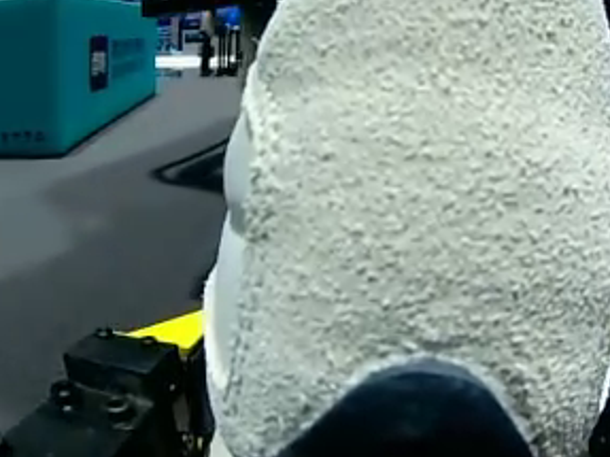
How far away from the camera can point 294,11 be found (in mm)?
60

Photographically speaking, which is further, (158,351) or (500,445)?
(158,351)

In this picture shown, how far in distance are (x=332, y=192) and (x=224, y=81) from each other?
0.852 meters

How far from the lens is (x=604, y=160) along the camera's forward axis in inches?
2.09

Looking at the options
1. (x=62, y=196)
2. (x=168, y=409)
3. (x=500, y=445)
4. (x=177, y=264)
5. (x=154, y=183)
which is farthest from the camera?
(x=154, y=183)

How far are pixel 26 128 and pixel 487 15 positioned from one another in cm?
40.6

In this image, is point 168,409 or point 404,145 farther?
point 168,409

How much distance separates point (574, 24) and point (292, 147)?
0.148 feet

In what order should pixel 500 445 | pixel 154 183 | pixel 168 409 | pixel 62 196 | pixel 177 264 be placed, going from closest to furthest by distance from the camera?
pixel 500 445 < pixel 168 409 < pixel 177 264 < pixel 62 196 < pixel 154 183

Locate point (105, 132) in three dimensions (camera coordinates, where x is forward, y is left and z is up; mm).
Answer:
(447, 220, 92)

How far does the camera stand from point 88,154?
1.216 ft

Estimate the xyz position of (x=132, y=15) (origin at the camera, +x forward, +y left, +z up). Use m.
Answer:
(0.505, 0.236, 0.255)

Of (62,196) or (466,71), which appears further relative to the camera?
(62,196)

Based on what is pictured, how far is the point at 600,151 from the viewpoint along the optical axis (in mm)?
53

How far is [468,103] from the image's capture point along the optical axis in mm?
54

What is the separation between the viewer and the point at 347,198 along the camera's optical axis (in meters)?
0.058

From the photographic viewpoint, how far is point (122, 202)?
0.903 feet

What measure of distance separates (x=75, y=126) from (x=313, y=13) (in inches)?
15.50

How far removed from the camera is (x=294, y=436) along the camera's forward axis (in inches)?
2.38

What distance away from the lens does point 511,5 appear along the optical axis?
2.05 inches

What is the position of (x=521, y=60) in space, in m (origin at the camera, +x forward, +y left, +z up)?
(0.053, -0.029, 0.023)
